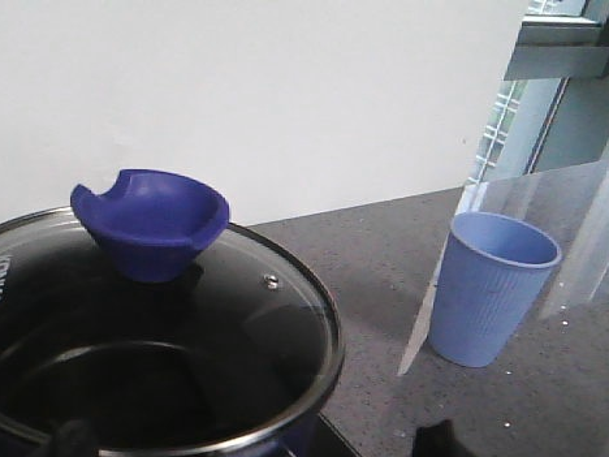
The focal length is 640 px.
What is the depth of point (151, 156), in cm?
54.5
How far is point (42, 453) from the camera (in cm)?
9.2
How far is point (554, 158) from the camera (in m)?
1.731
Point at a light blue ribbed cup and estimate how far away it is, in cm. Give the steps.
Pixel: (473, 309)
Edge pixels: (475, 367), (511, 217)
Size in pixels = sqrt((511 - 475)**2 + (367 - 217)**2) = 154 px
Real size ~ 12.1 cm
Distance = focal length * real size / size in pixels = 640 * 12.1 / 154 = 50.3 cm
